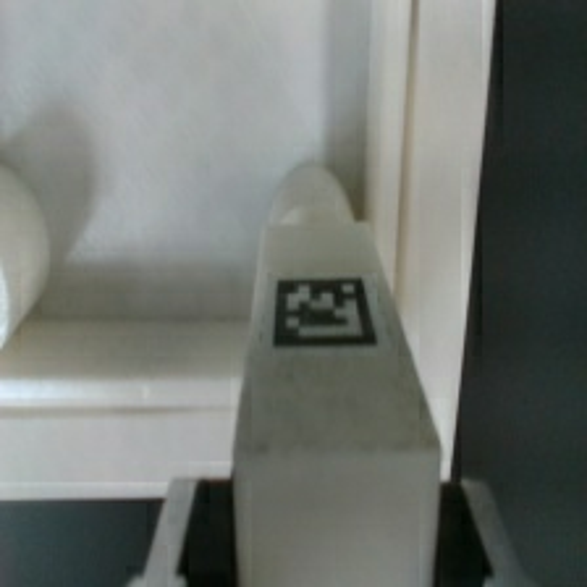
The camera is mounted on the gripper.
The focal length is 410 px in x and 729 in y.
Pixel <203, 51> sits 14.3 centimetres from the camera.
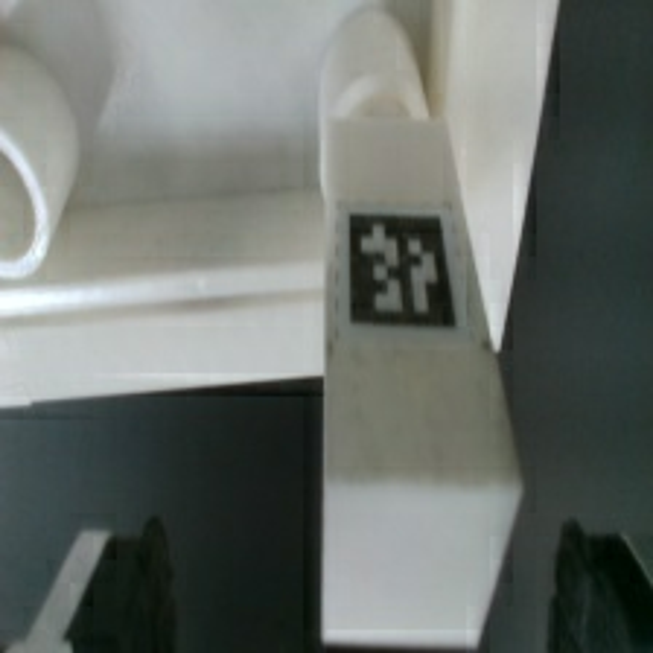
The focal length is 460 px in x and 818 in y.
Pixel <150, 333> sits 16.0 centimetres from the camera.
